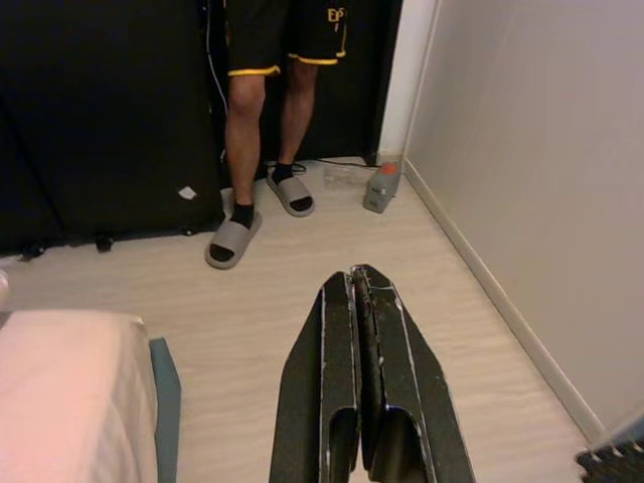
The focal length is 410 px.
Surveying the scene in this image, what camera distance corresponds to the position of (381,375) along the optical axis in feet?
0.236

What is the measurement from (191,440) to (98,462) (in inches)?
16.99

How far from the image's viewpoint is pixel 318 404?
6.9cm

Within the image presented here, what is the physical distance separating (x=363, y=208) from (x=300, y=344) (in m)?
1.418

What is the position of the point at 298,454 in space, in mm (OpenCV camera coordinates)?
(-4, 32, 62)

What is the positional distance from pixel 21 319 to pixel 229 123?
2.216ft

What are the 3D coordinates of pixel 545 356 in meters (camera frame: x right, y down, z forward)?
(0.543, 0.285, 1.003)

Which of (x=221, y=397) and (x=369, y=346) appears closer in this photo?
(x=369, y=346)

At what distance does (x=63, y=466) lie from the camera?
1.489 ft

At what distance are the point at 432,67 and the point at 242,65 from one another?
70.0 cm

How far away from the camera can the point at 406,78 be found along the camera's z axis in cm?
148.4

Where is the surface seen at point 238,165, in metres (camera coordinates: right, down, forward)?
(-0.243, -0.214, 1.178)

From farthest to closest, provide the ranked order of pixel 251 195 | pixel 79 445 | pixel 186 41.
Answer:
1. pixel 251 195
2. pixel 186 41
3. pixel 79 445

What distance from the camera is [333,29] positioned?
3.637 ft

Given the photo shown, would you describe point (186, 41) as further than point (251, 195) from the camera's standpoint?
No

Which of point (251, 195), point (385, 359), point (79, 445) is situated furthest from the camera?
point (251, 195)

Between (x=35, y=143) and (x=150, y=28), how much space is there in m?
0.395

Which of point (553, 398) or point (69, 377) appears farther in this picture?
point (553, 398)

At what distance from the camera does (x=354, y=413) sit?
0.068 m

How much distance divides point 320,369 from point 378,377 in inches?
0.41

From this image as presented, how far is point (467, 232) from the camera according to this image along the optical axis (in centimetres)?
128.6

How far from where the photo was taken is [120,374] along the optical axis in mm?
556

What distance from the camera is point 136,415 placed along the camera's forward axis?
0.560m
